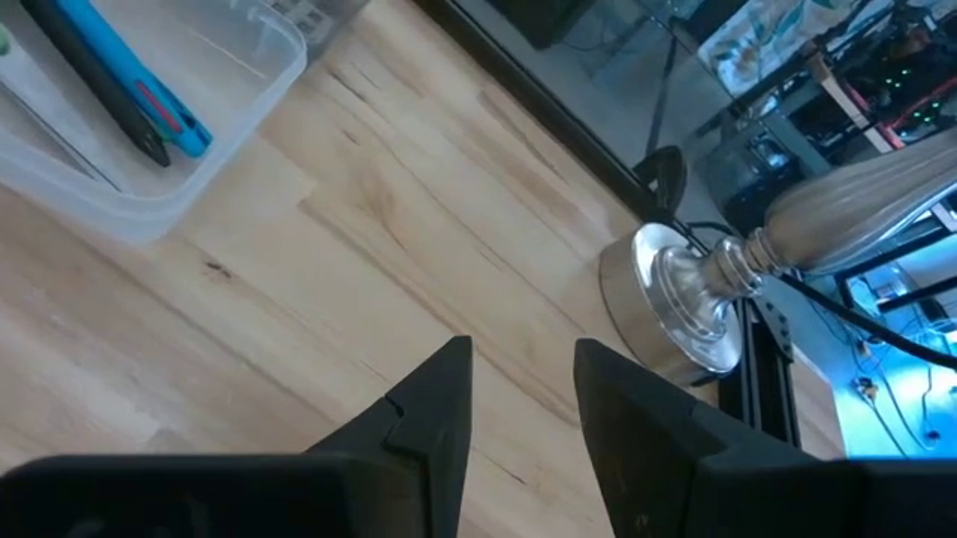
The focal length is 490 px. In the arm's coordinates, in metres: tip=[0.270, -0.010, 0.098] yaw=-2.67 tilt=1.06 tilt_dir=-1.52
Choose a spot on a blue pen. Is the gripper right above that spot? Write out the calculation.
Blue pen: at (127, 65)
Where the gripper would land: (328, 452)
Offset right in the image: about -0.117 m
Offset up in the image: about 0.139 m
Image right, in the arm's axes = (cos(yaw), sin(yaw)) = (cos(-2.67), sin(-2.67)) = (-0.891, -0.454)
Image up, in the arm's axes = (-sin(yaw), cos(yaw)) = (0.454, -0.891)
Move = offset right * image right + offset up * image up = -0.117 * (-0.891, -0.454) + 0.139 * (0.454, -0.891) = (0.167, -0.071) m
Goal = tip + move = (0.270, -0.010) + (0.167, -0.071) = (0.437, -0.081) m
Length of the move = sqrt(0.167^2 + (-0.071)^2) = 0.181 m
Lined up (within 0.02 m)? 0.181 >= 0.02, so no
